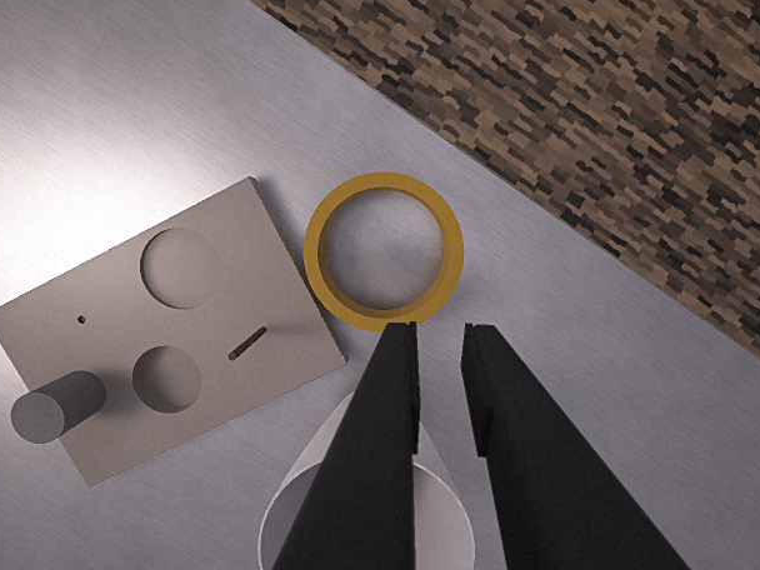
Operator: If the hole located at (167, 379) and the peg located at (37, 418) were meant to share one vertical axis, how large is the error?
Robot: 5.5 cm
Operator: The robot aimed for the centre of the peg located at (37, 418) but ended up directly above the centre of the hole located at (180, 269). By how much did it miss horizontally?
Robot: 10.4 cm
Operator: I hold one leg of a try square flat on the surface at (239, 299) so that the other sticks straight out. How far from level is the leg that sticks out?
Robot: 90°
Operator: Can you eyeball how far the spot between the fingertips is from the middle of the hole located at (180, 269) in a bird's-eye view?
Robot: 13.9 cm
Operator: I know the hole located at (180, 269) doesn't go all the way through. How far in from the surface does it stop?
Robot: 0.4 cm
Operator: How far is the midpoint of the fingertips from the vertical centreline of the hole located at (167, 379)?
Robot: 16.6 cm
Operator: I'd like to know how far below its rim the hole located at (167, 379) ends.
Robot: 1.1 cm
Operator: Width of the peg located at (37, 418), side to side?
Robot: 3.0 cm
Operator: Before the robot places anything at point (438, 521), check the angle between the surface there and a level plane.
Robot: 81°
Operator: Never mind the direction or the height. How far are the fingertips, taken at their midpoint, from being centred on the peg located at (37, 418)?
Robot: 22.0 cm
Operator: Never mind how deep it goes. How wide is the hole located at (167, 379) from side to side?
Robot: 4.4 cm
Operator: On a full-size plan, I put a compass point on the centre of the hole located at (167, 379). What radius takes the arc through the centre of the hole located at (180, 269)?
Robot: 7.1 cm
